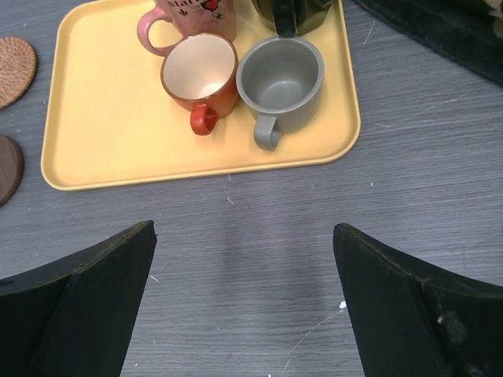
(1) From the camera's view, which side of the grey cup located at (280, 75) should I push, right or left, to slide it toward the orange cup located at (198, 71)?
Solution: Right.
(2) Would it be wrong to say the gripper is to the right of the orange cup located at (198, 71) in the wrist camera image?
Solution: No.
